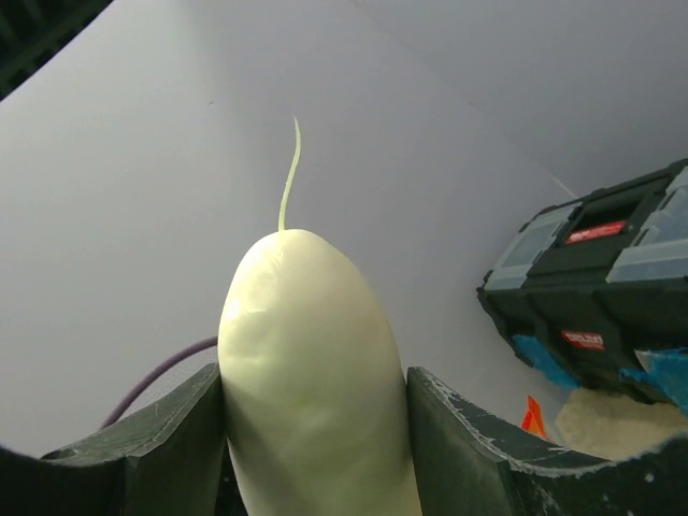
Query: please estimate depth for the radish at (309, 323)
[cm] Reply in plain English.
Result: Its depth is about 12.2 cm.
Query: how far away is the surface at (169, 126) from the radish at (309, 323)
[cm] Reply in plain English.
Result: ~65.0 cm
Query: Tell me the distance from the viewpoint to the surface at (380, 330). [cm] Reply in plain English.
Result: Roughly 13.3 cm.
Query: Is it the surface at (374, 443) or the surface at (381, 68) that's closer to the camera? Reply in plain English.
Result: The surface at (374, 443) is in front.
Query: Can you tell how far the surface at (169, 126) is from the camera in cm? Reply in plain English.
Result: Looks like 68.3 cm.
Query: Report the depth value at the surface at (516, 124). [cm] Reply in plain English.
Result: 75.3 cm, roughly.
